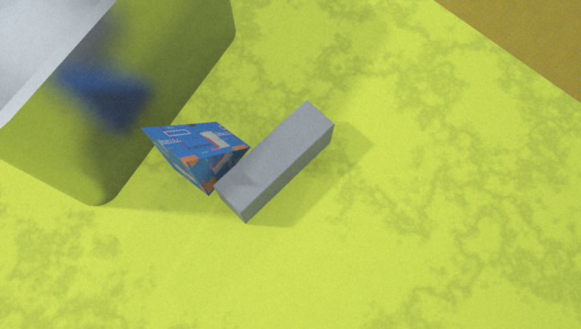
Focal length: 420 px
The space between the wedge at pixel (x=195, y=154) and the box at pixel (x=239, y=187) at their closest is 1.0 cm.
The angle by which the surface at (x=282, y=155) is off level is 0°.
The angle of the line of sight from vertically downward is 19°.
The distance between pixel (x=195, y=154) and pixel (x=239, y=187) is 4.5 cm.
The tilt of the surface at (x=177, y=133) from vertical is 33°.
